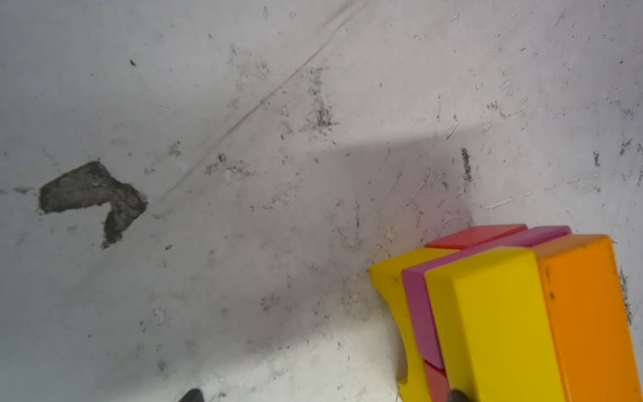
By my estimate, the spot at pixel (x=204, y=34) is 0.133 m from the camera.
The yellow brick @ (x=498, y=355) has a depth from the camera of 0.087 m.
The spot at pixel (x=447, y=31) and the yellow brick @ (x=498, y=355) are 0.137 m apart.
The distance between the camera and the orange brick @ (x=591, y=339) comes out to 0.094 m.
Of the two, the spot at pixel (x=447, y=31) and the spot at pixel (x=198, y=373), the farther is the spot at pixel (x=447, y=31).
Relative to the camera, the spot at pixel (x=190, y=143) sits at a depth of 0.128 m.
